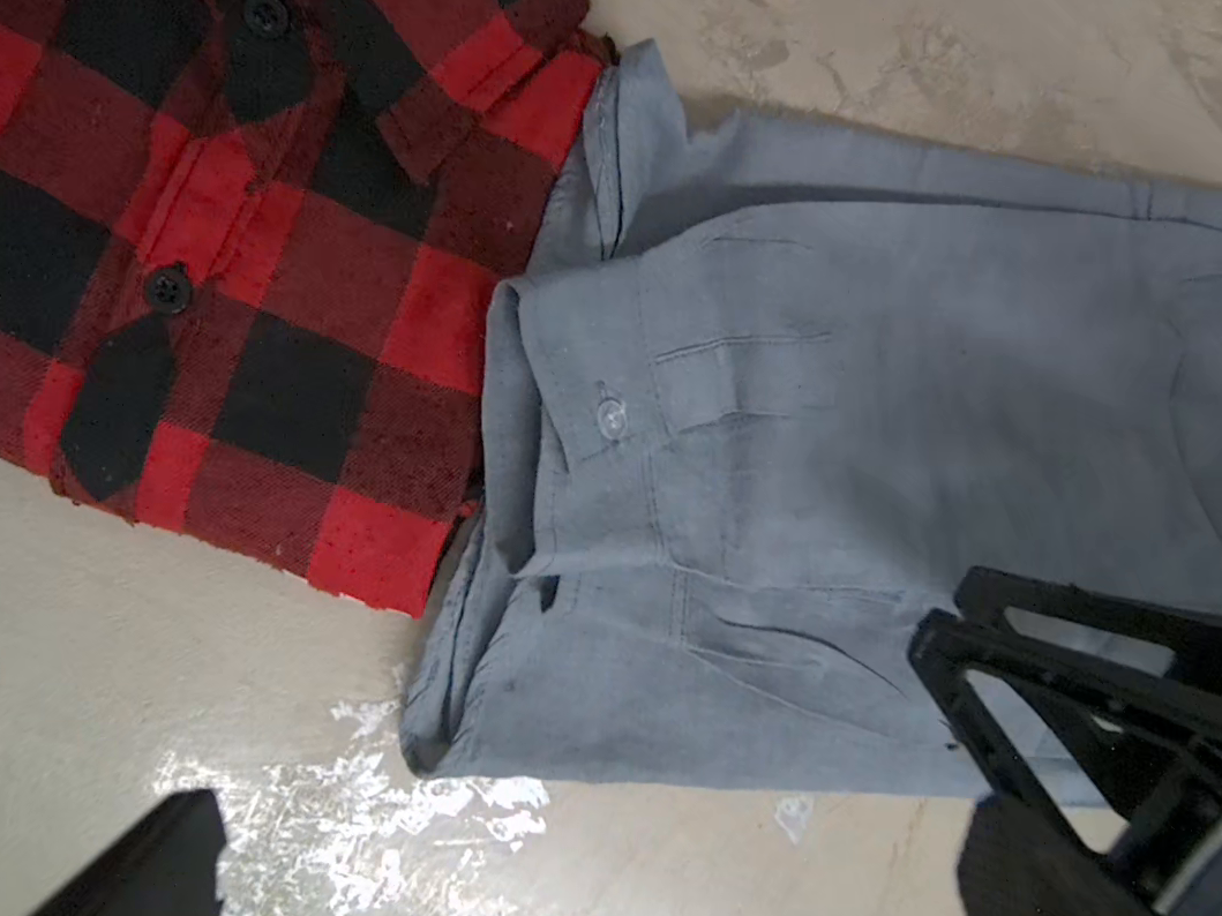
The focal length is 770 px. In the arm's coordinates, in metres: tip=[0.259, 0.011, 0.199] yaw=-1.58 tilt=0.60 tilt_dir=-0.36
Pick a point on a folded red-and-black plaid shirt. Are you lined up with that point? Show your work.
Folded red-and-black plaid shirt: at (66, 148)
Going straight down, the gripper lands at: (461, 607)
Error right in the image ≈ -0.115 m
Error up in the image ≈ 0.131 m
Image right, in the arm's axes = (cos(yaw), sin(yaw)) = (cos(-1.58), sin(-1.58)) = (-0.009, -1.000)
Image up, in the arm's axes = (-sin(yaw), cos(yaw)) = (1.000, -0.009)
Move = error right × image right + error up × image up = -0.115 × (-0.009, -1.000) + 0.131 × (1.000, -0.009) = (0.132, 0.114) m
New position = tip + move = (0.259, 0.011) + (0.132, 0.114) = (0.391, 0.125) m
Length of the move = √(0.132² + 0.114²) = 0.174 m
Lined up (within 0.02 m)? 0.174 ≥ 0.02, so no
